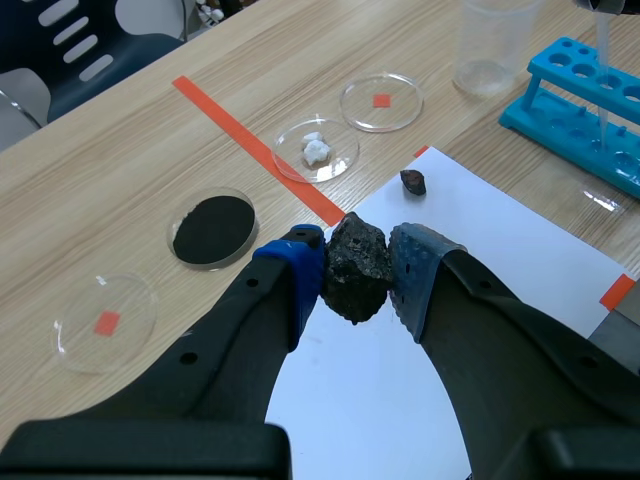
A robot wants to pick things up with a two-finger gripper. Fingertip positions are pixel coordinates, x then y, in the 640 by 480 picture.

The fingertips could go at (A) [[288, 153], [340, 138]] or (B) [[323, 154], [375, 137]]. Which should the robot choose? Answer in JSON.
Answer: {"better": "A", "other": "finger_hits_object"}

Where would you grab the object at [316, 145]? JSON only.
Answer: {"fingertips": [[281, 146], [350, 156]]}

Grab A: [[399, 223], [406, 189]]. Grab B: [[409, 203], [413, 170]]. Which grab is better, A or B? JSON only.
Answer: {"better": "B", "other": "finger_hits_object"}

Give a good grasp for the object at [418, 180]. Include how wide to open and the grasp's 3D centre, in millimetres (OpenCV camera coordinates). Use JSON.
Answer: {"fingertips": [[387, 170], [435, 201]], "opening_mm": 59, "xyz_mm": [82, -58, 372]}

